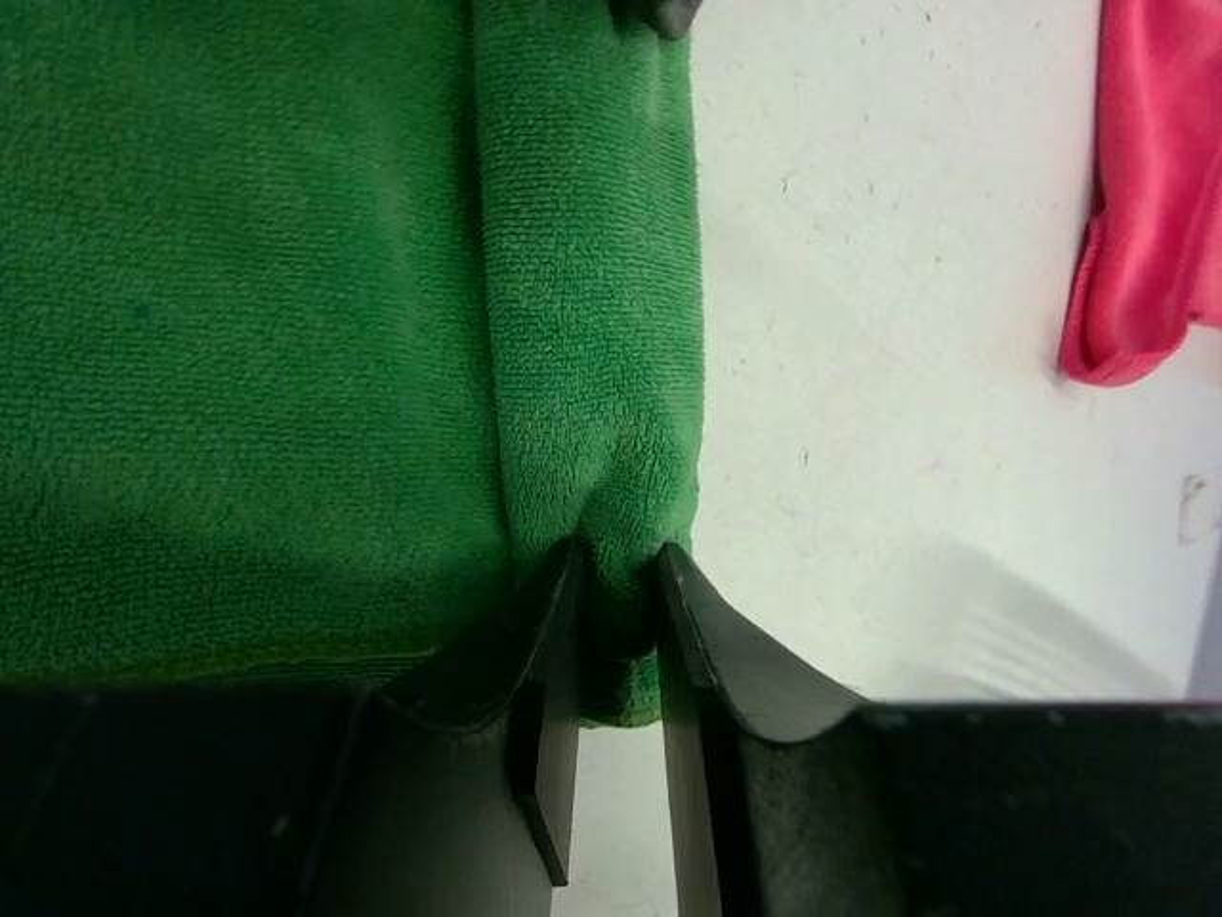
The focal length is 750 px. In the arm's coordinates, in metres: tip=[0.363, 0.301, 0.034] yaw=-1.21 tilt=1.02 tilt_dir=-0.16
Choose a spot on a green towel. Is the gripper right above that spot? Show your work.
Green towel: pixel (350, 262)
Spot straight below the gripper: (619, 560)
Gap right in the image ≈ -0.051 m
Gap up in the image ≈ 0.051 m
Image right, in the arm's axes = (cos(yaw), sin(yaw)) = (cos(-1.21), sin(-1.21)) = (0.353, -0.936)
Image up, in the arm's axes = (-sin(yaw), cos(yaw)) = (0.936, 0.353)
Move = gap right × image right + gap up × image up = -0.051 × (0.353, -0.936) + 0.051 × (0.936, 0.353) = (0.030, 0.066) m
New position = tip + move = (0.363, 0.301) + (0.030, 0.066) = (0.393, 0.367) m
Length of the move = √(0.030² + 0.066²) = 0.072 m
Lined up (within 0.02 m)? 0.072 ≥ 0.02, so no
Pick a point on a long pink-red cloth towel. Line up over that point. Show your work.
Long pink-red cloth towel: pixel (1148, 281)
Spot straight below the gripper: (619, 560)
Gap right in the image ≈ 0.282 m
Gap up in the image ≈ 0.089 m
Image right, in the arm's axes = (cos(yaw), sin(yaw)) = (cos(-1.21), sin(-1.21)) = (0.353, -0.936)
Image up, in the arm's axes = (-sin(yaw), cos(yaw)) = (0.936, 0.353)
Move = gap right × image right + gap up × image up = 0.282 × (0.353, -0.936) + 0.089 × (0.936, 0.353) = (0.183, -0.233) m
New position = tip + move = (0.363, 0.301) + (0.183, -0.233) = (0.546, 0.068) m
Length of the move = √(0.183² + (-0.233)²) = 0.296 m
Lined up before moving (within 0.02 m)? 0.296 ≥ 0.02, so no
